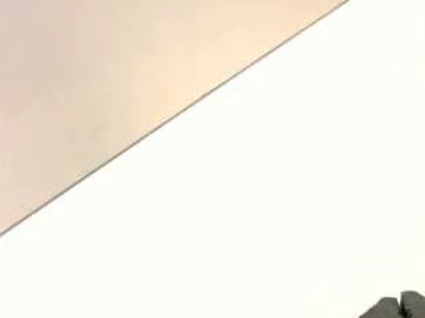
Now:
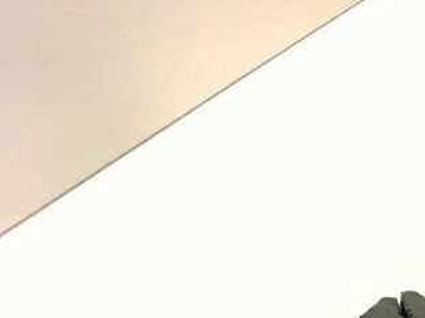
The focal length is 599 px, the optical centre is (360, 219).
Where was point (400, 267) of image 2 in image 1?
[380, 268]
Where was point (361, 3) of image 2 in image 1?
[336, 5]
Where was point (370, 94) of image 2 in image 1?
[345, 97]
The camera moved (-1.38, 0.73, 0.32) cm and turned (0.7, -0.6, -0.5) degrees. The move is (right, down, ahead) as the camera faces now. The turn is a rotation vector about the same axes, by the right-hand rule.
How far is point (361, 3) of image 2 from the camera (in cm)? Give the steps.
Match in image 1: (336, 5)
Lens distortion: small
With the camera's turn undone = (336, 5) rotated by (-0.7, 0.6, 0.5) degrees = (344, 13)
Parallax in x = 344 − 361 = -17 px
Pixels from centre = 344 − 360 = -16 px
Depth = (focal length × move right − pixels from centre × move ahead) / parallax = (599 × (-1.38) − (-16) × 0.32) / (-17) = (-826.62 − (-5.12)) / (-17) = -821.5 / (-17) = 48.3 cm
